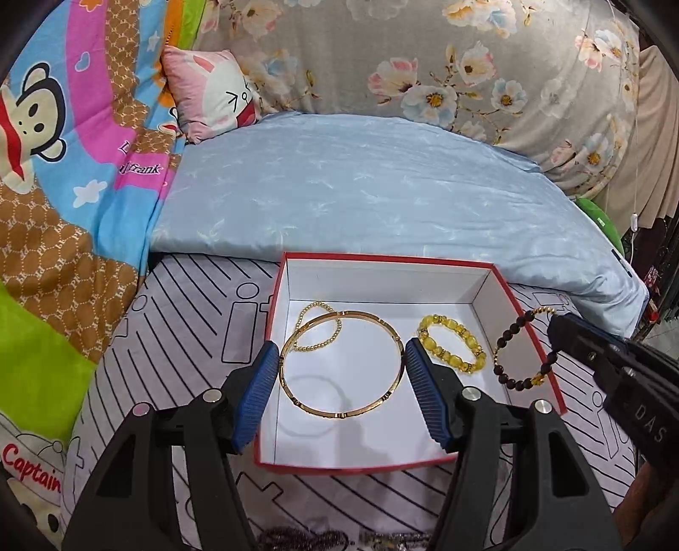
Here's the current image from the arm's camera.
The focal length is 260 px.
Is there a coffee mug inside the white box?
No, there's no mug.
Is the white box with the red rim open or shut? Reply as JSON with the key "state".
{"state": "open"}
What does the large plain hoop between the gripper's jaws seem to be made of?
Gold-coloured metal
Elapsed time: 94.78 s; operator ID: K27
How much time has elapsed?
The elapsed time is 94.78 s.
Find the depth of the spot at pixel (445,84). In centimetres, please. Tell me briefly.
Estimated at 72.3 cm.
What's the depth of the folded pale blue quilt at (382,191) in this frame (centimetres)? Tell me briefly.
Looks like 42.2 cm.
